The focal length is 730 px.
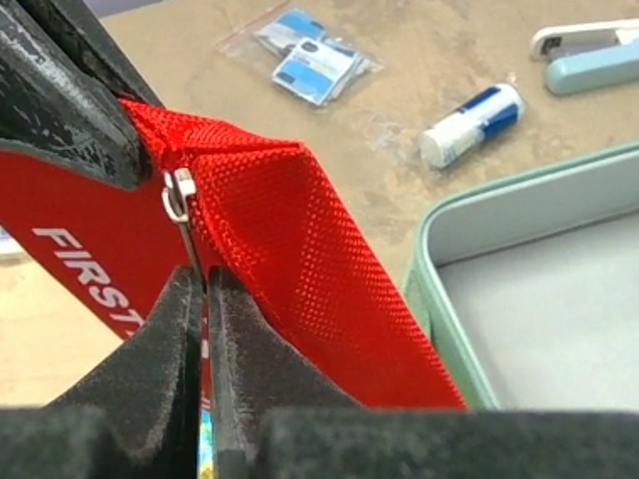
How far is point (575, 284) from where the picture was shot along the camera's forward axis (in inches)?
20.03

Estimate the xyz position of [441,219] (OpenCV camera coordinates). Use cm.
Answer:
(7.0, -1.3, 45.0)

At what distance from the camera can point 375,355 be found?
15.3 cm

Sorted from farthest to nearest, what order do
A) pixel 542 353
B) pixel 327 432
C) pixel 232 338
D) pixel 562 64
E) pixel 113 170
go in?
pixel 562 64, pixel 542 353, pixel 113 170, pixel 232 338, pixel 327 432

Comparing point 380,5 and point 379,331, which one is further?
point 380,5

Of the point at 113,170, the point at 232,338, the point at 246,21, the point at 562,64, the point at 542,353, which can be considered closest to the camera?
the point at 232,338

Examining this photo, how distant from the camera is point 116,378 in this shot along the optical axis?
86 mm

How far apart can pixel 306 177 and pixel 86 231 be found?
6.7 cm

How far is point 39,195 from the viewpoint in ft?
0.542

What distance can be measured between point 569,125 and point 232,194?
508mm

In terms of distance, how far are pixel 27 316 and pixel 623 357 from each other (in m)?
0.388

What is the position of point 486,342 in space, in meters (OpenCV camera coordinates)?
(0.103, 0.064, 0.487)

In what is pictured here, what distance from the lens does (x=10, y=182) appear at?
6.55 inches

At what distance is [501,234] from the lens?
0.498 metres

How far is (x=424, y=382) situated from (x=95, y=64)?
0.095 meters

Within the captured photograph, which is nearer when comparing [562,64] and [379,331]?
[379,331]

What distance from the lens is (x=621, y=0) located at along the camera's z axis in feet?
2.152

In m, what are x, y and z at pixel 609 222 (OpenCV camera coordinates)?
(0.195, -0.012, 0.532)

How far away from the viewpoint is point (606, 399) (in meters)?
0.470

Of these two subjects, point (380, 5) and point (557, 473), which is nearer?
point (557, 473)

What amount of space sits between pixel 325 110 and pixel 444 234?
171 mm

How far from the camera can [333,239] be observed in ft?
0.445

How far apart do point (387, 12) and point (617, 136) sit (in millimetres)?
214
